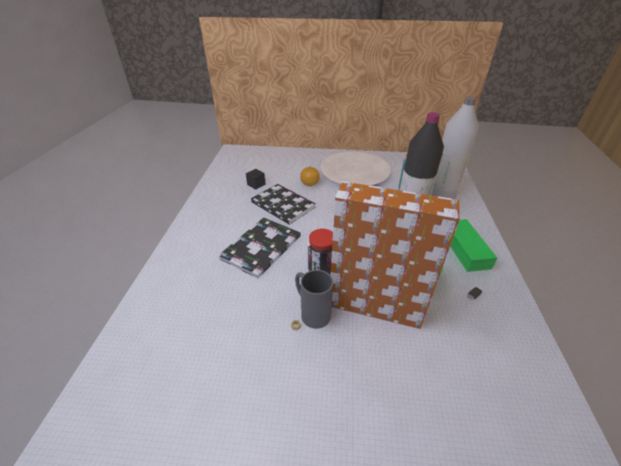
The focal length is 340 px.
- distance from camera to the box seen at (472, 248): 0.860 metres
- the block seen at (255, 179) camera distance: 1.123 metres
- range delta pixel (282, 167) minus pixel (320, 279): 0.543 metres
